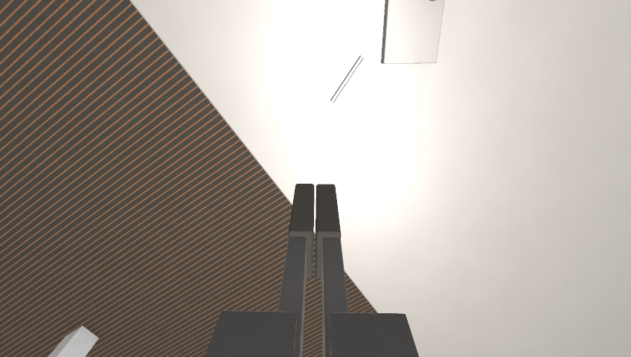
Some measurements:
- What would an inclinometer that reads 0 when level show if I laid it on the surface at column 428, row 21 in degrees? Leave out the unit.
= 0
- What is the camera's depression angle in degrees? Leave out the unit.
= 68
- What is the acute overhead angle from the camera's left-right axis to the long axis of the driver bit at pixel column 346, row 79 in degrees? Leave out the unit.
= 56
